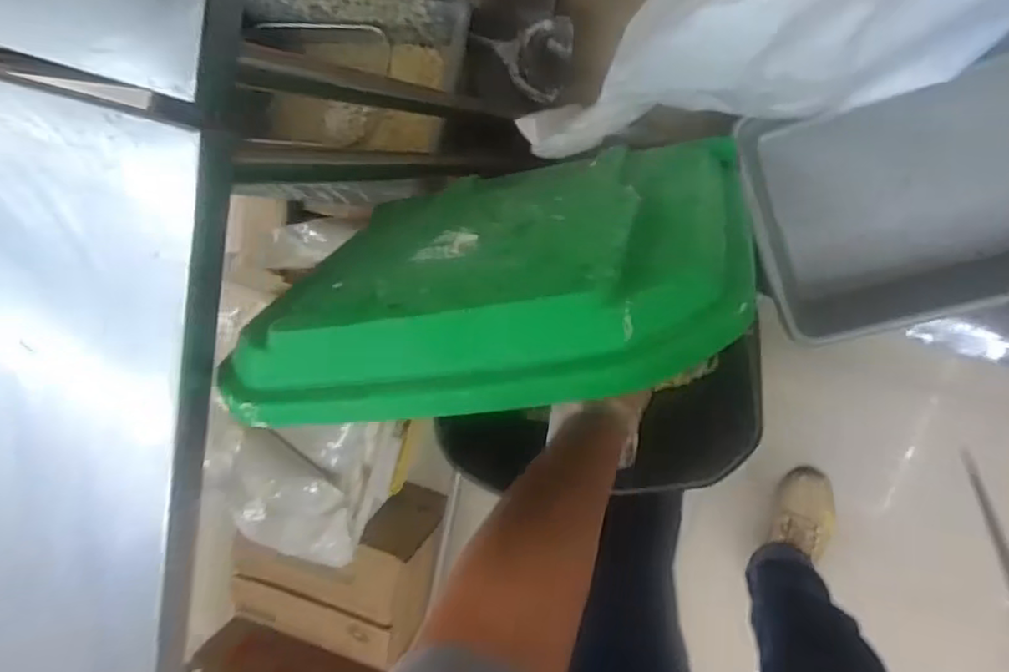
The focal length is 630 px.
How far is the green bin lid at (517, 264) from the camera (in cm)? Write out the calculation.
Edge pixels: (217, 369), (754, 251)
Real span ≈ 43.2 cm
Span in pixels = √((754 − 217)² + (369 − 251)²) = 550 px
Distance from the camera = focal length × real span ÷ span in pixels = 630 × 43.2 ÷ 550 = 49.5 cm
